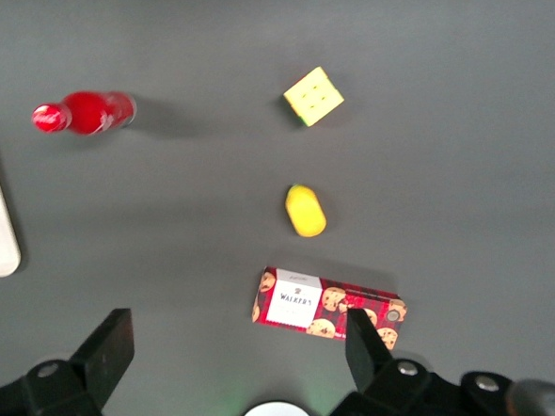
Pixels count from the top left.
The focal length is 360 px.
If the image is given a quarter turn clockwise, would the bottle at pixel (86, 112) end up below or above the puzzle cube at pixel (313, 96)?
above
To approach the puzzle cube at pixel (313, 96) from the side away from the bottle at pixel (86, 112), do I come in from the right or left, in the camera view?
right
